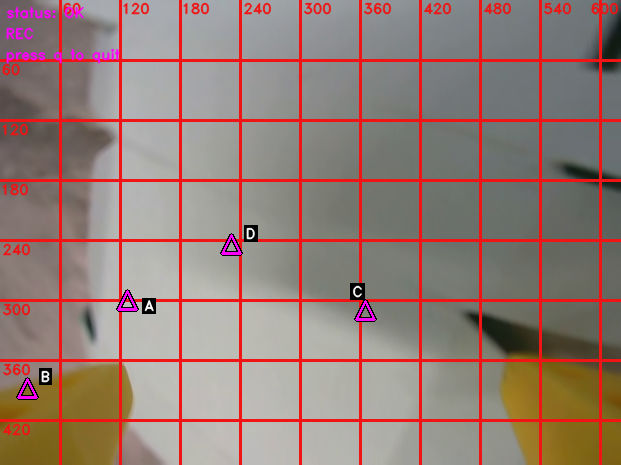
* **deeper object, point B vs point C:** point C
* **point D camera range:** 154 mm
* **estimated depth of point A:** 191 mm
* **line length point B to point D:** 86 mm
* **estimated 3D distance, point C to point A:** 128 mm
